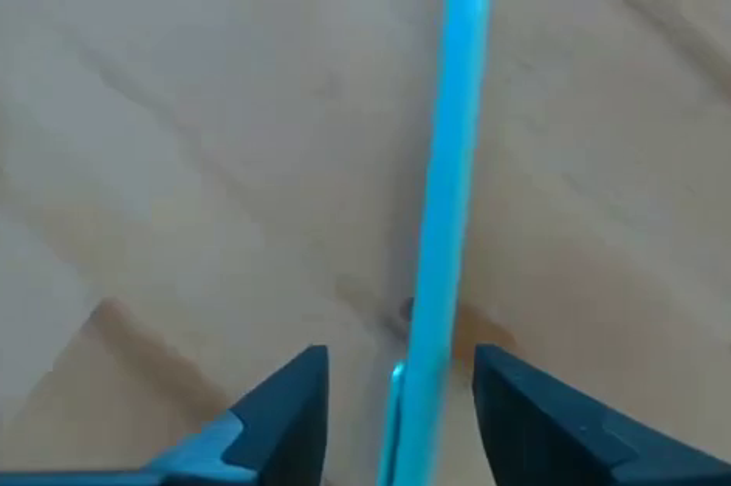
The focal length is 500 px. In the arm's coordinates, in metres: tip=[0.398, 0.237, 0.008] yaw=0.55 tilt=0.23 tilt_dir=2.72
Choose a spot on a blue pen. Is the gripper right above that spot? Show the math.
Blue pen: pixel (440, 232)
Going straight down, the gripper lands at: (408, 362)
Error right in the picture ≈ 0.006 m
Error up in the picture ≈ 0.028 m
Picture right, in the arm's axes = (cos(yaw), sin(yaw)) = (cos(0.55), sin(0.55)) = (0.853, 0.523)
Picture up, in the arm's axes = (-sin(yaw), cos(yaw)) = (-0.523, 0.853)
Move = error right * picture right + error up * picture up = 0.006 * (0.853, 0.523) + 0.028 * (-0.523, 0.853) = (-0.010, 0.027) m
Goal = tip + move = (0.398, 0.237) + (-0.010, 0.027) = (0.388, 0.264) m
Length of the move = sqrt((-0.010)^2 + 0.027^2) = 0.029 m
Lined up (within 0.02 m)? 0.029 >= 0.02, so no
